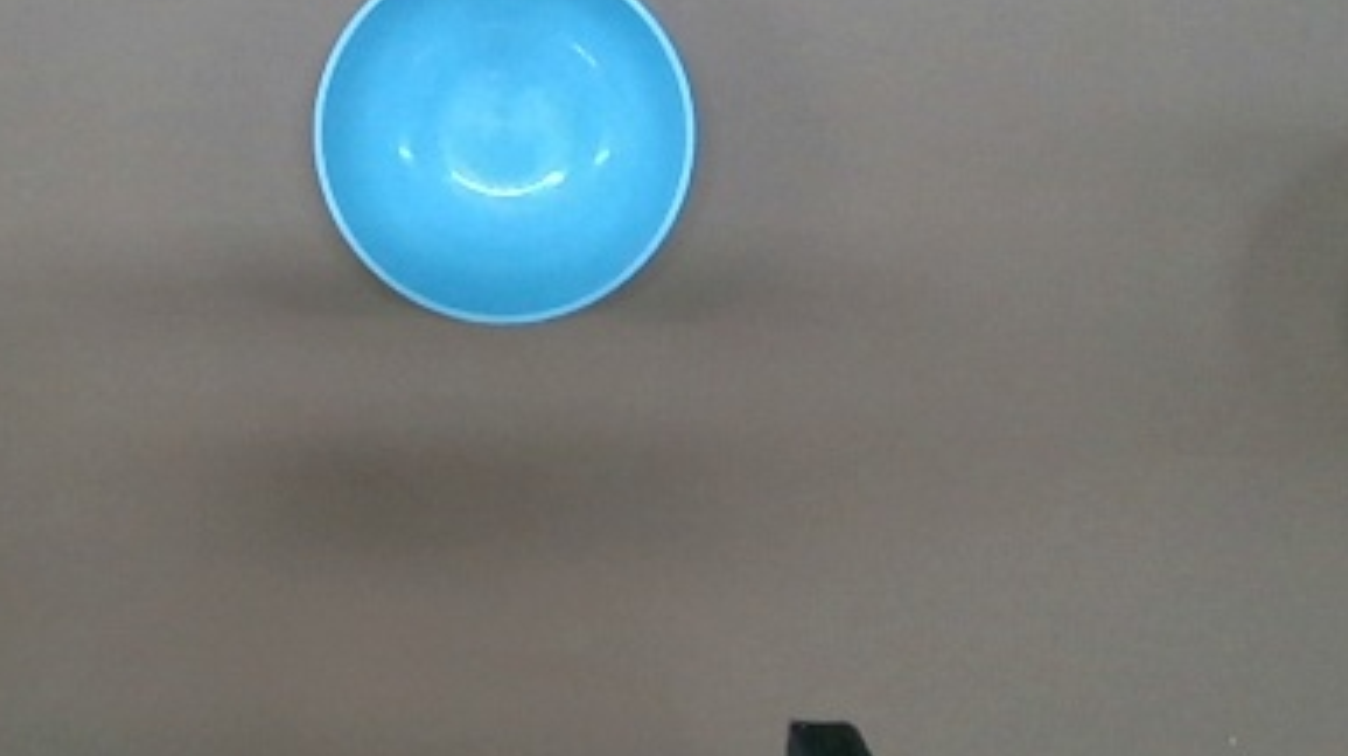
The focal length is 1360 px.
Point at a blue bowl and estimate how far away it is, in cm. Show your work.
Location: (502, 138)
Edges: (316, 134), (695, 134)
Size in the image = 695 - 316 = 379 px
True size: about 13.8 cm
Depth = focal length * true size / size in the image = 1360 * 13.8 / 379 = 49.5 cm
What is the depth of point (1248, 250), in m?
0.544
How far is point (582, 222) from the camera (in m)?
0.525
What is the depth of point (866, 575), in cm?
56.9
